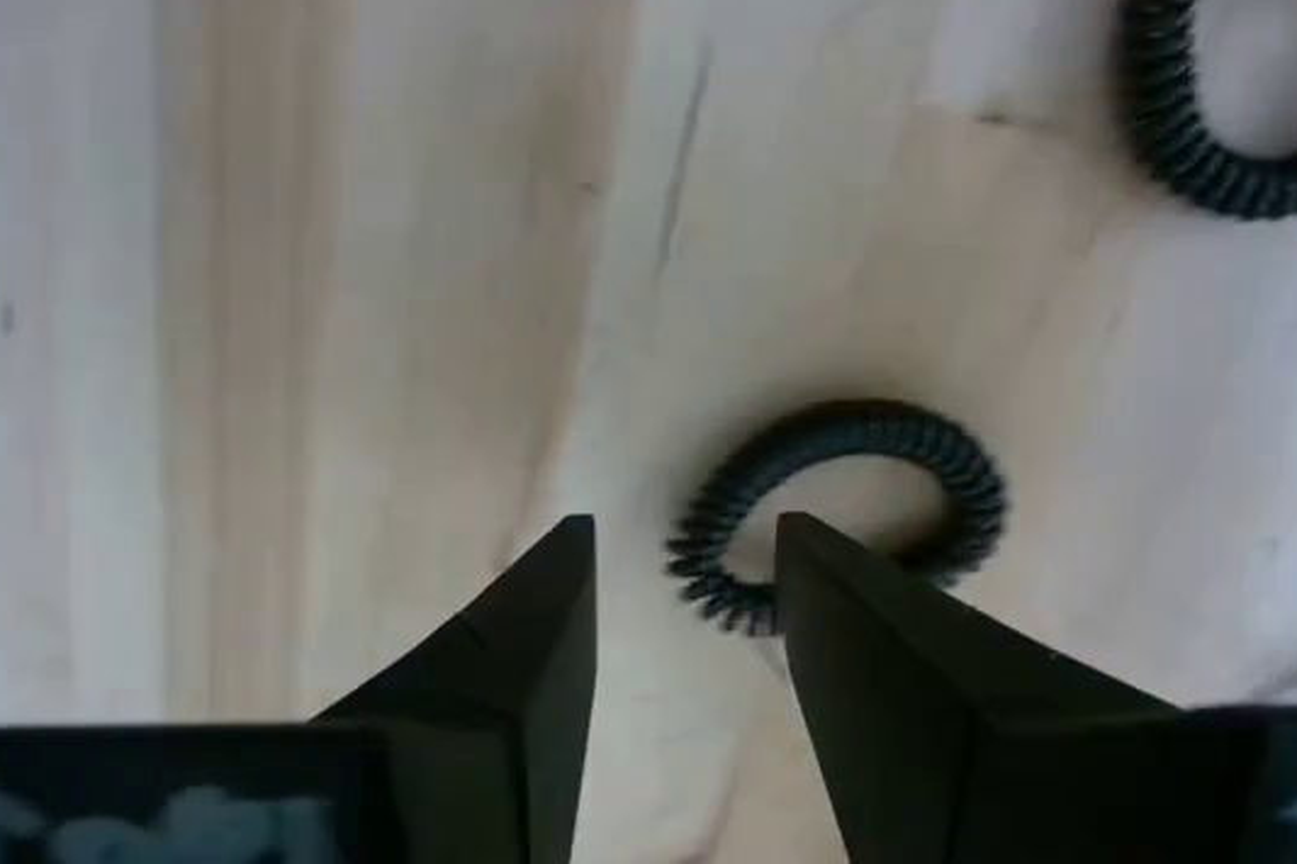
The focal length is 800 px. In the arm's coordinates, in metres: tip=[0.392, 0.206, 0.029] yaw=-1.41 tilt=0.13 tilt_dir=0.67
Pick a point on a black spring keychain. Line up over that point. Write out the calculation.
Black spring keychain: pixel (869, 427)
Where the gripper would land: (700, 496)
Error right in the picture ≈ 0.027 m
Error up in the picture ≈ 0.013 m
Picture right, in the arm's axes = (cos(yaw), sin(yaw)) = (cos(-1.41), sin(-1.41)) = (0.160, -0.987)
Picture up, in the arm's axes = (-sin(yaw), cos(yaw)) = (0.987, 0.160)
Move = error right * picture right + error up * picture up = 0.027 * (0.160, -0.987) + 0.013 * (0.987, 0.160) = (0.017, -0.025) m
New position = tip + move = (0.392, 0.206) + (0.017, -0.025) = (0.409, 0.181) m
Distance to move = sqrt(0.017^2 + (-0.025)^2) = 0.030 m
Lined up to begin with (within 0.02 m)? 0.030 >= 0.02, so no
